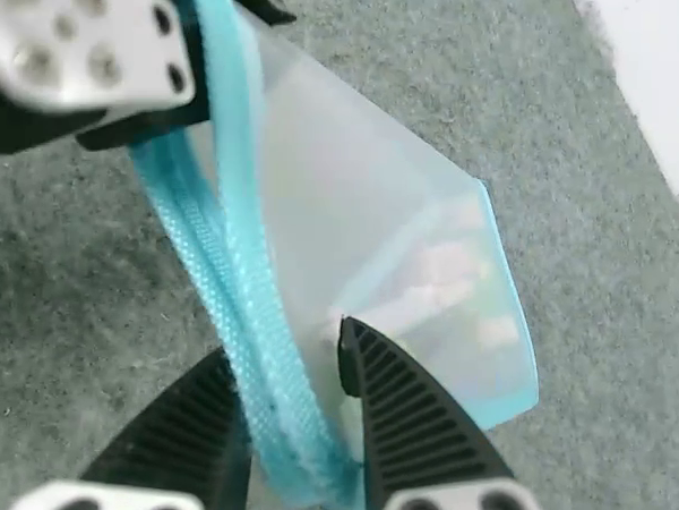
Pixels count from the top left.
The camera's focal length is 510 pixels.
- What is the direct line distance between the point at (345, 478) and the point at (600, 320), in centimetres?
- 27.8 centimetres
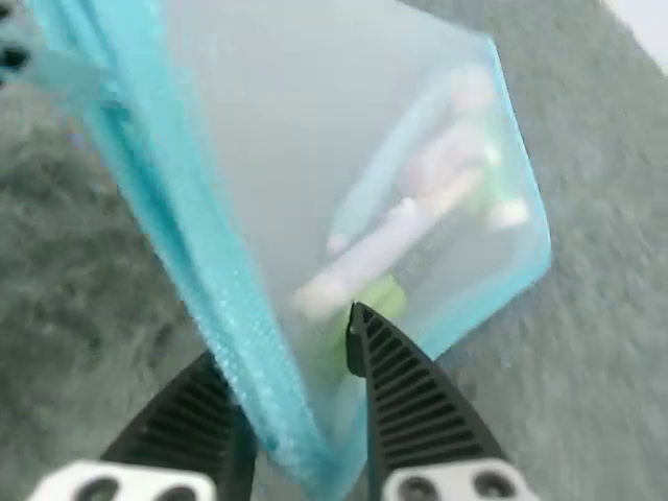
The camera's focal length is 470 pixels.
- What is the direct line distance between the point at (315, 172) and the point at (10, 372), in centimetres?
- 13.1 centimetres
